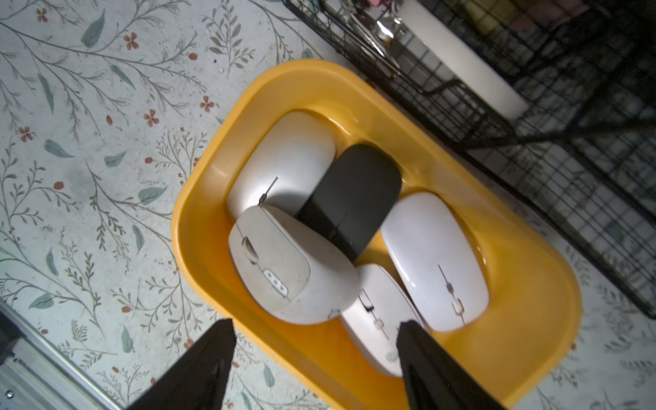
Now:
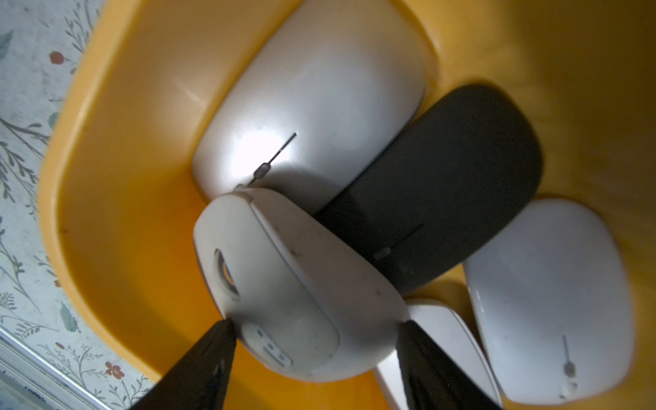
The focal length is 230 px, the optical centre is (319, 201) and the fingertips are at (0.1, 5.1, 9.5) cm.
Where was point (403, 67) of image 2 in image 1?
[321, 139]
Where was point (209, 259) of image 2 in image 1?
[239, 246]
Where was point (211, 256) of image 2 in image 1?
[241, 243]
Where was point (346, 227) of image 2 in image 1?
[311, 221]
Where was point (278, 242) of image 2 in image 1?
[276, 222]
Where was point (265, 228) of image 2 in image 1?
[269, 217]
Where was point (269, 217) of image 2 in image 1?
[271, 212]
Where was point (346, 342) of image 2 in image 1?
[314, 268]
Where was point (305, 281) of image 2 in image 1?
[290, 238]
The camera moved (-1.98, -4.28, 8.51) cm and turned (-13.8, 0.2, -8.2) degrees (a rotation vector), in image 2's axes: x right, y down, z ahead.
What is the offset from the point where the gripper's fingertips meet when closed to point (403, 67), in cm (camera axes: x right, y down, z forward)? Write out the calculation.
Match in image 1: (321, 139)
Lens distortion: small
With the camera's turn undone = (321, 139) rotated by (13.8, -0.2, 8.2) degrees = (334, 75)
Disparity in x = 334 - 403 = -69 px
Pixels from centre = 334 - 319 = 15 px
Depth = (focal length · move right - pixels from centre · move ahead) / disparity = (230 · (-1.98) - 15 · 8.51) / (-69) = (-455.4 - 127.65) / (-69) = -583.05 / (-69) = 8.4 cm
Right of the camera ≈ 3.1 cm
Down from the camera ≈ -4.6 cm
Offset = (right, down, depth) - fingertips = (3.1, -4.6, 8.4) - (0.1, 5.1, 9.5) = (3.0, -9.7, -1.1) cm
Between the fingers? no
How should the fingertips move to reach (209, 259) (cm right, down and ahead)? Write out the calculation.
Match in image 1: (239, 246)
Lens distortion: small
With the camera's turn undone = (239, 246) rotated by (13.8, -0.2, 8.2) degrees = (237, 178)
Disparity in y = 178 - 259 = -81 px
Pixels from centre = 178 - 201 = -23 px
Depth = (focal length · move down - pixels from centre · move ahead) / disparity = (230 · (-4.28) - (-23) · 8.51) / (-81) = (-984.4 - (-195.73)) / (-81) = -788.67 / (-81) = 9.7 cm
Right of the camera ≈ -4.7 cm
Down from the camera ≈ 2.3 cm
Offset = (right, down, depth) - fingertips = (-4.7, 2.3, 9.7) - (0.1, 5.1, 9.5) = (-4.8, -2.8, 0.2) cm
Between the fingers? no
